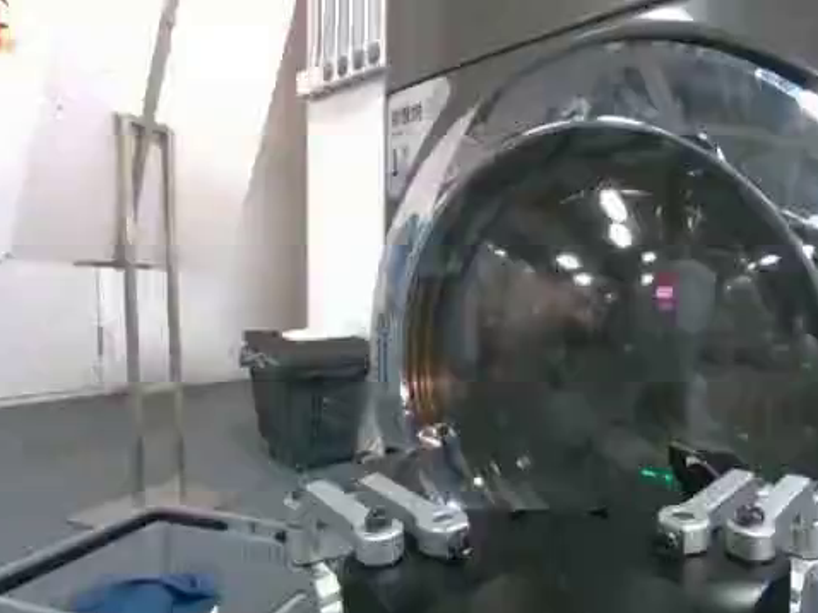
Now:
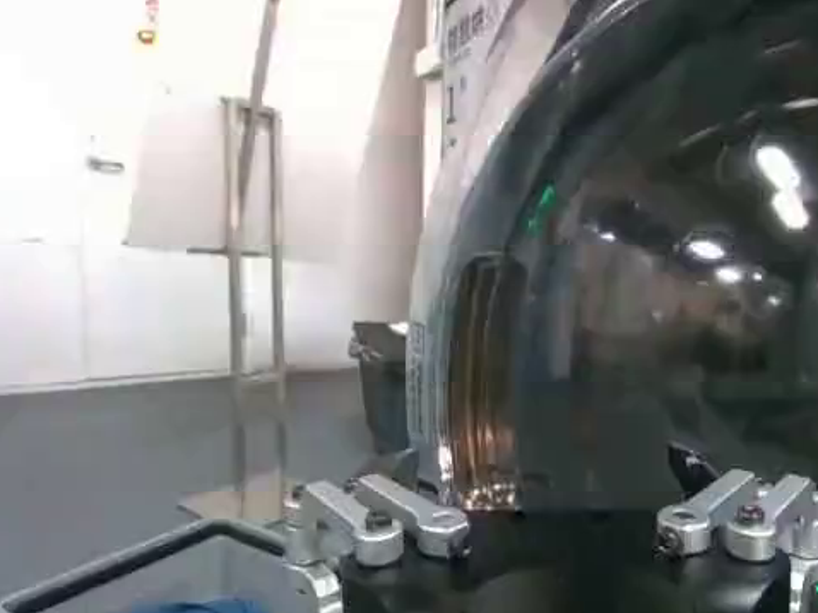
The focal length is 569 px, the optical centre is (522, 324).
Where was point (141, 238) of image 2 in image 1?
[24, 252]
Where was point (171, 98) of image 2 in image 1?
[61, 114]
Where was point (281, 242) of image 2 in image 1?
[176, 254]
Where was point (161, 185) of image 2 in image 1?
[50, 199]
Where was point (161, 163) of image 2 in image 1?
[50, 177]
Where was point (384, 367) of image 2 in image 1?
[279, 372]
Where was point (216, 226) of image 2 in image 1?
[108, 240]
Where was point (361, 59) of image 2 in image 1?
[251, 81]
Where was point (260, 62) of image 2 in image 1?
[153, 82]
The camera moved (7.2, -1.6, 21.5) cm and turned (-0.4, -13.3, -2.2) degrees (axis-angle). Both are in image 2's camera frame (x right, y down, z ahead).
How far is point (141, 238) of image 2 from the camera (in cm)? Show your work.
Match in image 1: (24, 252)
Lens distortion: small
Corrected for the turn = (24, 252) rotated by (0.4, 13.3, 2.2) degrees = (223, 245)
Parallax in x = 223 − 141 = 82 px
Pixels from centre = 223 − 522 = -299 px
Depth = (focal length × move right − pixels from centre × move ahead) ÷ parallax = (569 × 7.2 − (-299) × 21.5) ÷ 82 = (4096.8 − (-6428.5)) ÷ 82 = 10525.3 ÷ 82 = 128.4 cm
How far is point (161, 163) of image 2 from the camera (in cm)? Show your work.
Match in image 1: (50, 177)
Lens distortion: small
Corrected for the turn = (50, 177) rotated by (0.4, 13.3, 2.2) degrees = (244, 180)
Parallax in x = 244 − 161 = 83 px
Pixels from centre = 244 − 522 = -278 px
Depth = (focal length × move right − pixels from centre × move ahead) ÷ parallax = (569 × 7.2 − (-278) × 21.5) ÷ 83 = (4096.8 − (-5977)) ÷ 83 = 10073.8 ÷ 83 = 121.4 cm
